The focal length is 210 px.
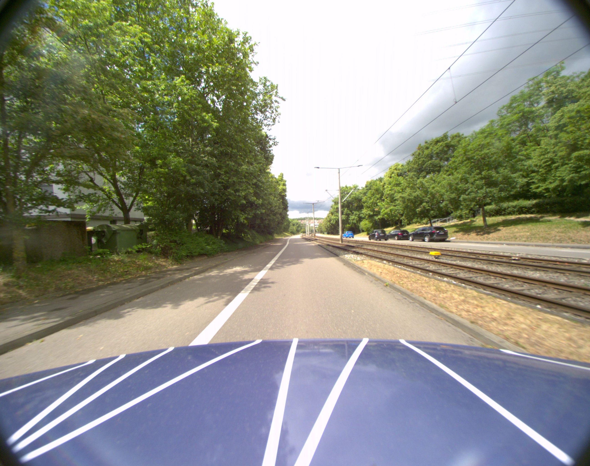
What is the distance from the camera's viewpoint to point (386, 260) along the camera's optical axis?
1171 centimetres

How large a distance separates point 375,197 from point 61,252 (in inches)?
1785

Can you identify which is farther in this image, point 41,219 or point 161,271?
point 161,271

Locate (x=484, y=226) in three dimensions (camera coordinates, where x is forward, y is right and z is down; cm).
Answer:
(2169, 1975, -90)

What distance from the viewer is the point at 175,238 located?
36.0ft

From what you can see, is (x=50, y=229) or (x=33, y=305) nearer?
(x=33, y=305)

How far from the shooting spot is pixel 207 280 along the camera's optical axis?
26.0 feet

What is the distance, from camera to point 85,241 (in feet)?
24.6

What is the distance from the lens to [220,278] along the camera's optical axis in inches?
326

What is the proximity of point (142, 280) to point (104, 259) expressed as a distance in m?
1.56

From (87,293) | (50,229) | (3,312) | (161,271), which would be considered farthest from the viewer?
(161,271)

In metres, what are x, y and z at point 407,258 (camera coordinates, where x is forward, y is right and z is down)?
(11.00, 5.92, 1.24)

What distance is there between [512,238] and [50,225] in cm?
2772

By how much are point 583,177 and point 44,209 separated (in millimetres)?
28166

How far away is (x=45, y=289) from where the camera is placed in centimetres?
541

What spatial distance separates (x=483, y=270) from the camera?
792 cm

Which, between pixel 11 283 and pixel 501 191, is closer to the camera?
pixel 11 283

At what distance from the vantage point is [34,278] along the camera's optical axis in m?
5.56

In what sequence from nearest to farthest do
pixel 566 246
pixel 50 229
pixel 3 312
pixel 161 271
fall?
pixel 3 312 < pixel 50 229 < pixel 161 271 < pixel 566 246

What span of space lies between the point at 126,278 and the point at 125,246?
2318mm

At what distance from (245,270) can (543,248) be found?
18.6 m

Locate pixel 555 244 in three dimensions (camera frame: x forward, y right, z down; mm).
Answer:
(13606, 17065, 625)

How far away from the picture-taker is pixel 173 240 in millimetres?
10715
